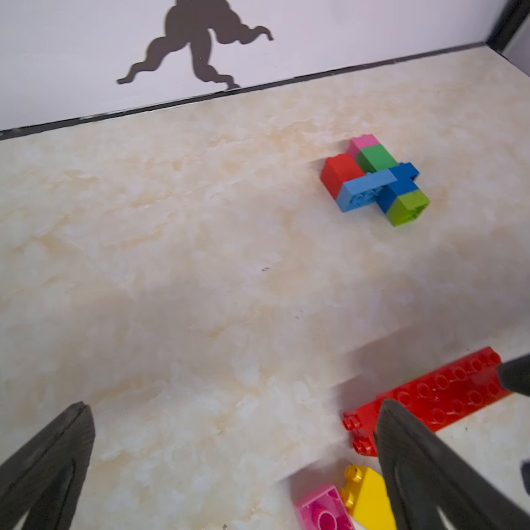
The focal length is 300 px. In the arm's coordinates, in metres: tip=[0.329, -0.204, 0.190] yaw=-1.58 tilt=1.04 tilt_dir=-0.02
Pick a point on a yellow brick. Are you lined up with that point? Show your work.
Yellow brick: pixel (364, 491)
Spot straight below the gripper: (229, 444)
Offset right in the image ≈ 0.095 m
Offset up in the image ≈ -0.028 m
Image right, in the arm's axes = (cos(yaw), sin(yaw)) = (cos(-1.58), sin(-1.58)) = (-0.009, -1.000)
Image up, in the arm's axes = (-sin(yaw), cos(yaw)) = (1.000, -0.009)
Move = offset right × image right + offset up × image up = 0.095 × (-0.009, -1.000) + (-0.028) × (1.000, -0.009) = (-0.029, -0.095) m
Goal = tip + move = (0.329, -0.204) + (-0.029, -0.095) = (0.300, -0.299) m
Distance to move = √((-0.029)² + (-0.095)²) = 0.099 m
Lined up (within 0.02 m)? 0.099 ≥ 0.02, so no
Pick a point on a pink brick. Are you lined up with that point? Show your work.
Pink brick: pixel (364, 141)
Spot straight below the gripper: (229, 444)
Offset right in the image ≈ 0.176 m
Offset up in the image ≈ 0.312 m
Image right, in the arm's axes = (cos(yaw), sin(yaw)) = (cos(-1.58), sin(-1.58)) = (-0.009, -1.000)
Image up, in the arm's axes = (-sin(yaw), cos(yaw)) = (1.000, -0.009)
Move = offset right × image right + offset up × image up = 0.176 × (-0.009, -1.000) + 0.312 × (1.000, -0.009) = (0.310, -0.179) m
Goal = tip + move = (0.329, -0.204) + (0.310, -0.179) = (0.639, -0.383) m
Distance to move = √(0.310² + (-0.179)²) = 0.358 m
Lined up (within 0.02 m)? 0.358 ≥ 0.02, so no
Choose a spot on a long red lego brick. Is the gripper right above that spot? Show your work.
Long red lego brick: pixel (453, 391)
Spot straight below the gripper: (229, 444)
Offset right in the image ≈ 0.164 m
Offset up in the image ≈ 0.029 m
Image right, in the arm's axes = (cos(yaw), sin(yaw)) = (cos(-1.58), sin(-1.58)) = (-0.009, -1.000)
Image up, in the arm's axes = (-sin(yaw), cos(yaw)) = (1.000, -0.009)
Move = offset right × image right + offset up × image up = 0.164 × (-0.009, -1.000) + 0.029 × (1.000, -0.009) = (0.028, -0.164) m
Goal = tip + move = (0.329, -0.204) + (0.028, -0.164) = (0.357, -0.368) m
Distance to move = √(0.028² + (-0.164)²) = 0.166 m
Lined up (within 0.02 m)? 0.166 ≥ 0.02, so no
